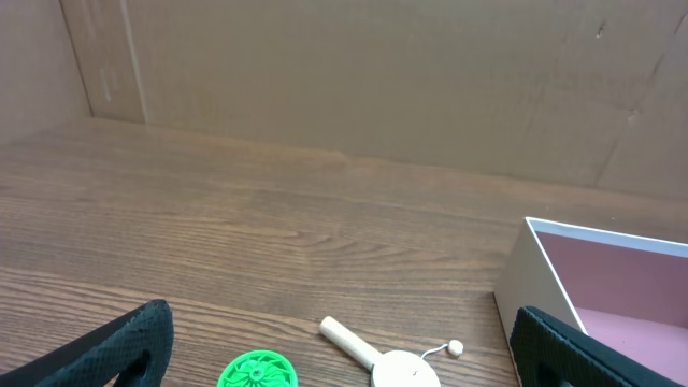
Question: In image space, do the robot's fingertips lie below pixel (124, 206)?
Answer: yes

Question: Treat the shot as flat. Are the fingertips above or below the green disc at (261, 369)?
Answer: above

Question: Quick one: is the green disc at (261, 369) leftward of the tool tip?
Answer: yes

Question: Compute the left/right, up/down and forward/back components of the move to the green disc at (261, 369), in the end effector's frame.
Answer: left 2.2 inches / down 5.3 inches / forward 3.4 inches

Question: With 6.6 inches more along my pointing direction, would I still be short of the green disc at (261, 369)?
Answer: no

